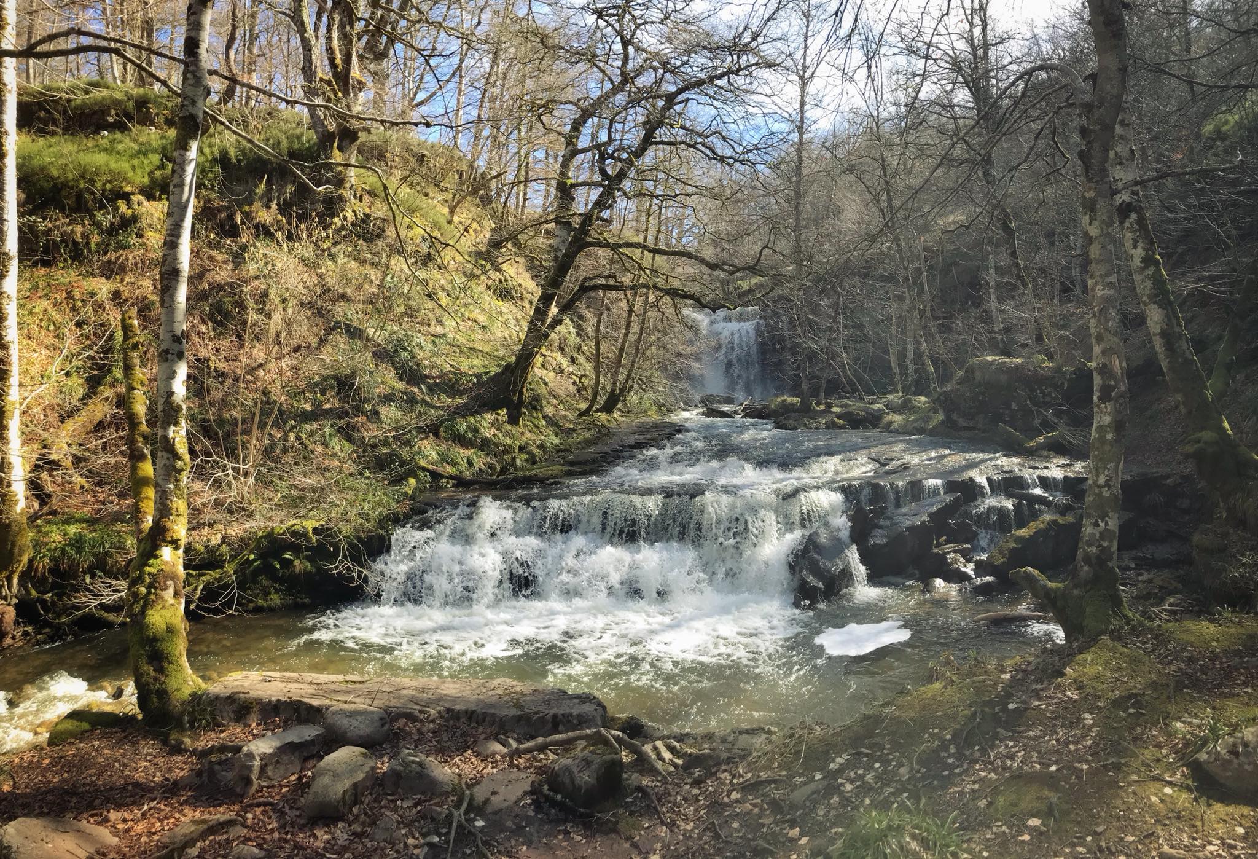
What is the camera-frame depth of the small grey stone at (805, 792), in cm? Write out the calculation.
Opposite edges: (791, 803), (824, 779)
Actual size parallel to the image plane ≈ 22.2 cm
Size in the image = √((824 - 791)² + (803 - 779)²) = 41 px
Focal length ≈ 690 px
Depth = focal length · actual size / size in the image = 690 · 22.2 / 41 = 373.6 cm
